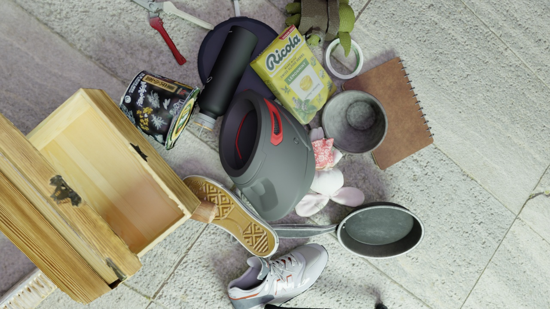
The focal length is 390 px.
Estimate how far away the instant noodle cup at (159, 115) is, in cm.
76.4
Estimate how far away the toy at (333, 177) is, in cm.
86.7
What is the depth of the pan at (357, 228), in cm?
87.8
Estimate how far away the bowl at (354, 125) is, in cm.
87.3
